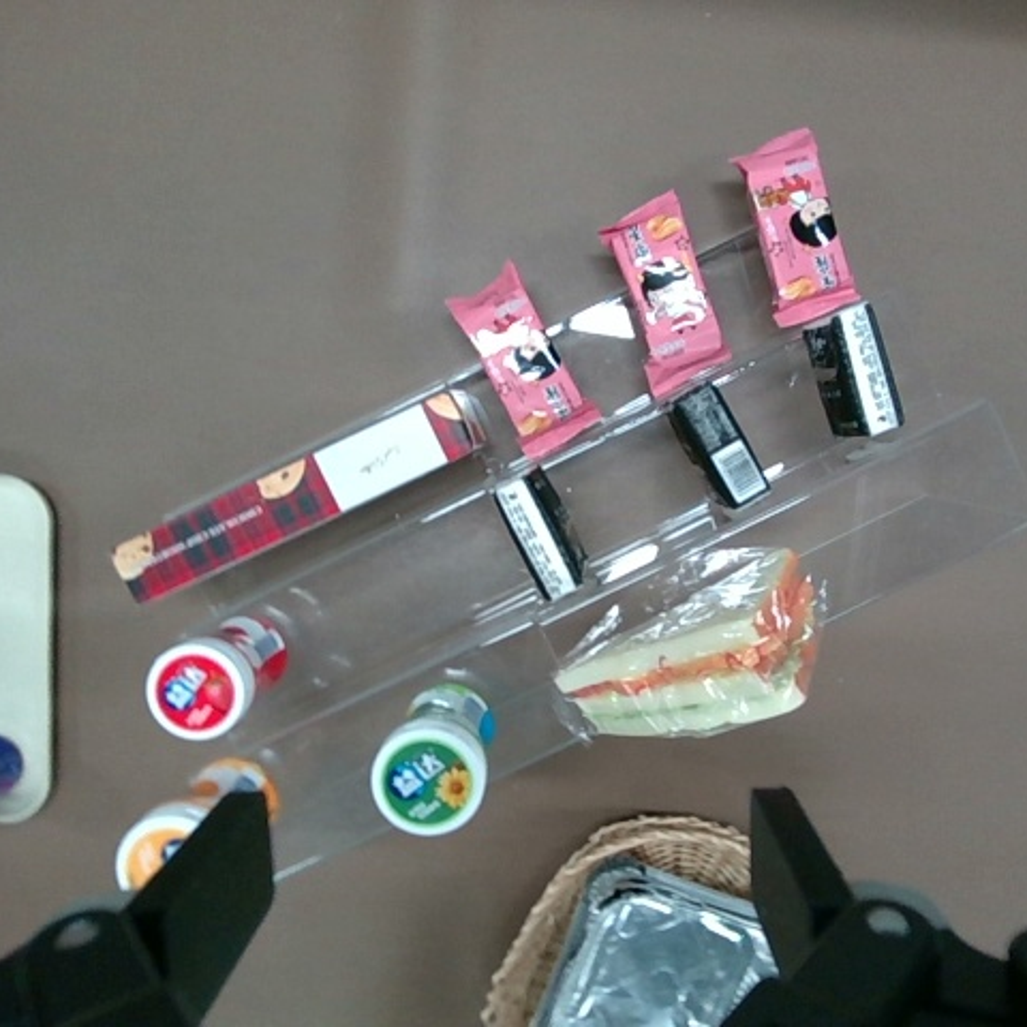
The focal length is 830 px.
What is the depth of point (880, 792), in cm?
64.1
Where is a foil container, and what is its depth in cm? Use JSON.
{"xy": [700, 966], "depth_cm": 58.6}
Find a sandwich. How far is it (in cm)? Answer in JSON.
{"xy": [700, 649], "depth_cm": 39.9}
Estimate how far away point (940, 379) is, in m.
0.616
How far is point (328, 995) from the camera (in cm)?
65.4
